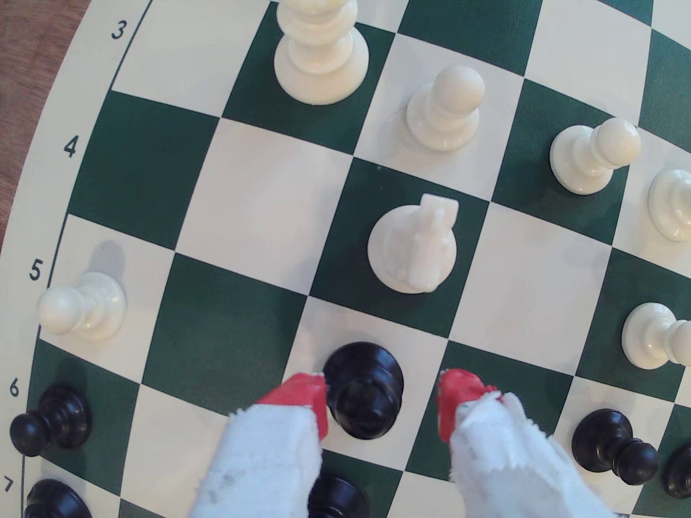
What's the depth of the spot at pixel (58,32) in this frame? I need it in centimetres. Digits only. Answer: 15.9
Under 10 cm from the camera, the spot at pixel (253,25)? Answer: No.
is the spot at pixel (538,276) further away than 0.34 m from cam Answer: No.
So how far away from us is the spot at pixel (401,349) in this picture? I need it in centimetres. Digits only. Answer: 15.5
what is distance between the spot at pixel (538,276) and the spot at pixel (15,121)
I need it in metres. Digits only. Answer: 0.170
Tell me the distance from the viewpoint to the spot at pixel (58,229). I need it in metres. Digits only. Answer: 0.155
